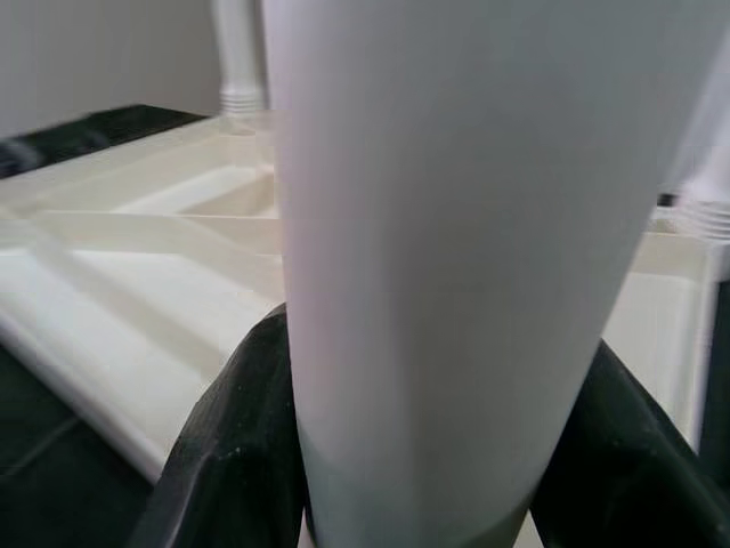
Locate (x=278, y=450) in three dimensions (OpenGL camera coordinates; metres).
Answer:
(-0.011, -0.023, -0.057)

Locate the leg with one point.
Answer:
[456,228]

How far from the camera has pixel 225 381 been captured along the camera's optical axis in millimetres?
65

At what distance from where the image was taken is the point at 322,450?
0.192ft

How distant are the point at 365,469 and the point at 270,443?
1.2 centimetres

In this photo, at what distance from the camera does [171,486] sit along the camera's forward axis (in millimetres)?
54

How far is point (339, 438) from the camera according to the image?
56mm

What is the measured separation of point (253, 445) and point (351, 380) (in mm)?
15

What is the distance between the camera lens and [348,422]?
0.178 ft

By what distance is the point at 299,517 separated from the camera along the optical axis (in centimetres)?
6.3

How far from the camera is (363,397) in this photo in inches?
2.06

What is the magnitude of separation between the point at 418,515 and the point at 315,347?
0.025m

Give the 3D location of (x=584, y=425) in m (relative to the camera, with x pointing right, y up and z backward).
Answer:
(0.028, -0.020, -0.058)

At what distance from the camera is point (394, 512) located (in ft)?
0.189

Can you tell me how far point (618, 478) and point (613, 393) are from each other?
0.41 inches
